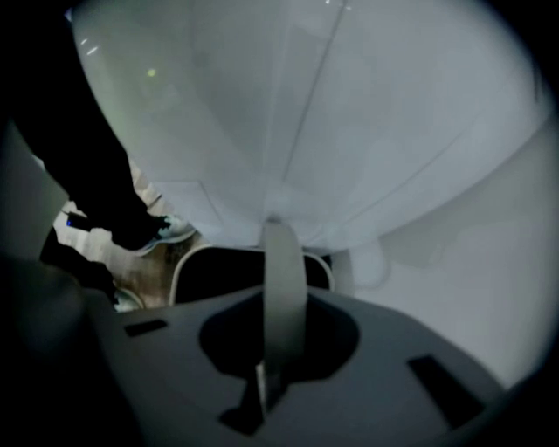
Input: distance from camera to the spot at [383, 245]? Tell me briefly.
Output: Around 19.1 centimeters.
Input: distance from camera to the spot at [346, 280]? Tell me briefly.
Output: Around 27.8 centimeters.
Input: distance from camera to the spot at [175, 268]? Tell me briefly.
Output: Around 34.9 centimeters.
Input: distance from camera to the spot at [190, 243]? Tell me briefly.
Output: Around 39.0 centimeters.
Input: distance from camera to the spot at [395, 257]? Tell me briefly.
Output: Around 16.7 centimeters.
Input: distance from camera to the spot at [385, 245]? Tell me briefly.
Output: Around 18.6 centimeters.
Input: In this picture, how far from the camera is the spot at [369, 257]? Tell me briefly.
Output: 21.9 centimeters or so.
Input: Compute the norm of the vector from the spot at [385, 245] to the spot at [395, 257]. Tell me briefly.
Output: Roughly 2.6 centimeters.
